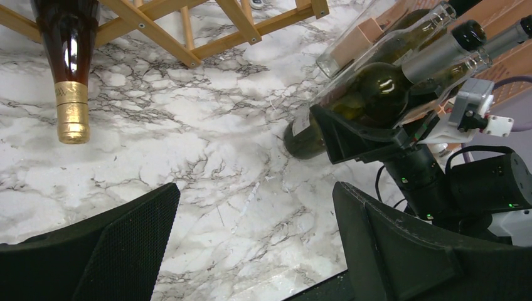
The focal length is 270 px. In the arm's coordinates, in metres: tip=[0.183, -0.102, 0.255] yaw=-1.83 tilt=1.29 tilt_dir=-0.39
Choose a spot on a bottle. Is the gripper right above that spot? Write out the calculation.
Bottle: at (67, 18)
Spot straight below the gripper: (182, 232)
Error right in the picture ≈ -0.159 m
Error up in the picture ≈ 0.207 m
Picture right, in the arm's axes = (cos(yaw), sin(yaw)) = (cos(-1.83), sin(-1.83)) = (-0.256, -0.967)
Picture up, in the arm's axes = (-sin(yaw), cos(yaw)) = (0.967, -0.256)
Move = error right × picture right + error up × picture up = -0.159 × (-0.256, -0.967) + 0.207 × (0.967, -0.256) = (0.241, 0.101) m
Target = tip + move = (0.183, -0.102) + (0.241, 0.101) = (0.424, -0.001) m
Distance to move = √(0.241² + 0.101²) = 0.261 m
Lined up (within 0.02 m)? 0.261 ≥ 0.02, so no
